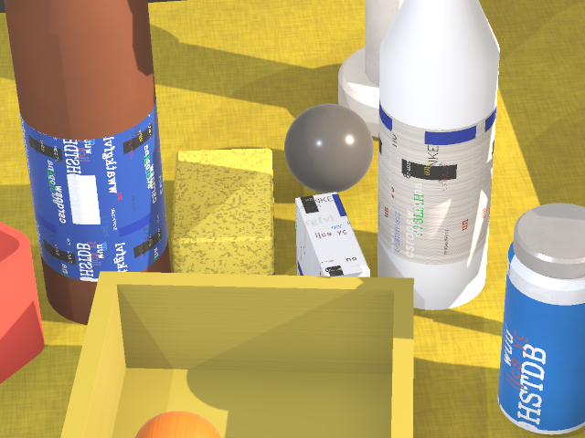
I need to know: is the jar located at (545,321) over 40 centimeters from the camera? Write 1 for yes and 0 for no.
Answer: 1
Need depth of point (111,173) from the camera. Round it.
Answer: 107 centimeters
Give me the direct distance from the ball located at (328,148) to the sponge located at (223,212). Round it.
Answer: 10 centimeters
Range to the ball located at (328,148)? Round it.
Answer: 121 centimeters
